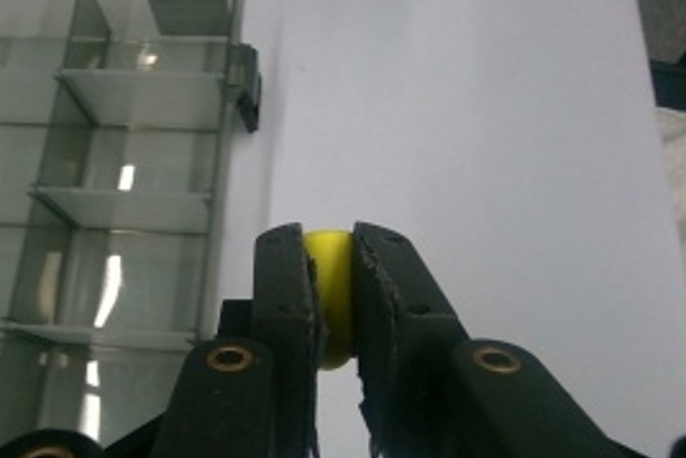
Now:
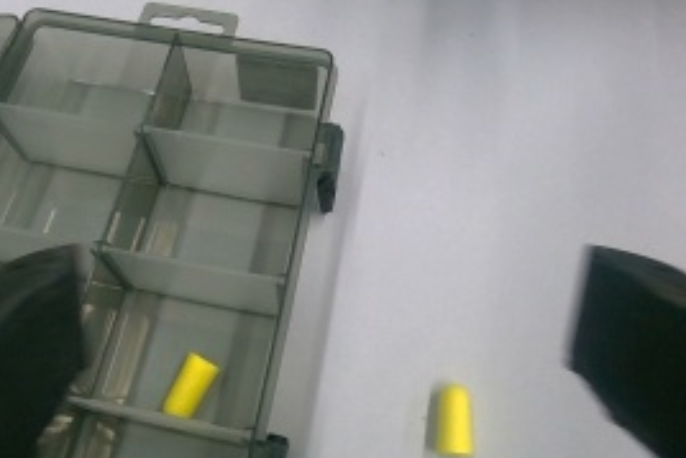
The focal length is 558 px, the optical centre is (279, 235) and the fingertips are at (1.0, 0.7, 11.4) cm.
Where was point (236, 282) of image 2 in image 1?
[170, 204]
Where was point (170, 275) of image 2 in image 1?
[109, 207]
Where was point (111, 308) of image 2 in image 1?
[60, 248]
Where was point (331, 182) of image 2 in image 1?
[250, 101]
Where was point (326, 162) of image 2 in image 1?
[243, 82]
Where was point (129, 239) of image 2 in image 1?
[64, 179]
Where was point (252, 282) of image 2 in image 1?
[183, 202]
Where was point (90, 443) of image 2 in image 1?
[64, 371]
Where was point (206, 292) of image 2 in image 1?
[145, 220]
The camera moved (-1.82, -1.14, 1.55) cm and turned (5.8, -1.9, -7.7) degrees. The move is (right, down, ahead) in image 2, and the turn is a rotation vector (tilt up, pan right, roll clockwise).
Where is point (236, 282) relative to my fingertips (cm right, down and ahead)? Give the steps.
Same point in image 1: (170, 204)
Lens distortion: small
Corrected for the turn = (170, 204) rotated by (-5.8, 1.9, 7.7) degrees = (191, 247)
Parallax in x = 191 - 236 = -45 px
Pixels from centre = 191 - 279 = -88 px
Depth = (focal length * move right - pixels from centre * move ahead) / parallax = (558 * (-1.82) - (-88) * 1.55) / (-45) = (-1015.56 - (-136.4)) / (-45) = -879.16 / (-45) = 19.5 cm
Right of the camera = (x - centre x) * depth / focal length = (236 - 279) * 19.5 / 558 = -1.5 cm
Down from the camera = (y - centre y) * depth / focal length = (282 - 235) * 19.5 / 558 = 1.6 cm
Offset = (right, down, depth) - fingertips = (-1.5, 1.6, 19.5) - (1.0, 0.7, 11.4) = (-2.5, 0.9, 8.1) cm
If I closed now, would that point be between the fingertips? no
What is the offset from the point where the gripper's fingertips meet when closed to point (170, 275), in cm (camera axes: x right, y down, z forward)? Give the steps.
Same point in image 1: (109, 207)
Lens distortion: small
Corrected for the turn = (109, 207) rotated by (-5.8, 1.9, 7.7) degrees = (131, 242)
Parallax in x = 131 - 170 = -39 px
Pixels from centre = 131 - 279 = -148 px
Depth = (focal length * move right - pixels from centre * move ahead) / parallax = (558 * (-1.82) - (-148) * 1.55) / (-39) = (-1015.56 - (-229.4)) / (-39) = -786.16 / (-39) = 20.2 cm
Right of the camera = (x - centre x) * depth / focal length = (170 - 279) * 20.2 / 558 = -3.9 cm
Down from the camera = (y - centre y) * depth / focal length = (275 - 235) * 20.2 / 558 = 1.4 cm
Offset = (right, down, depth) - fingertips = (-3.9, 1.4, 20.2) - (1.0, 0.7, 11.4) = (-4.9, 0.7, 8.8) cm
If I closed now, would that point be between the fingertips? no
